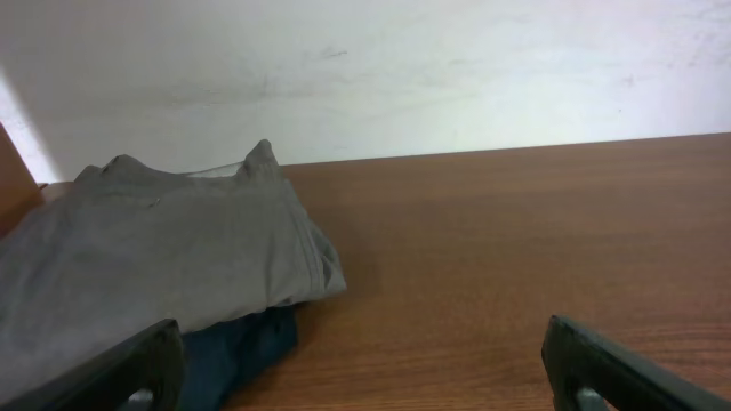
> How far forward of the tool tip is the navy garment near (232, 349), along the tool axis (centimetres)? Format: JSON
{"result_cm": 11.6}
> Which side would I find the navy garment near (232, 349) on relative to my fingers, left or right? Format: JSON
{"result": "left"}
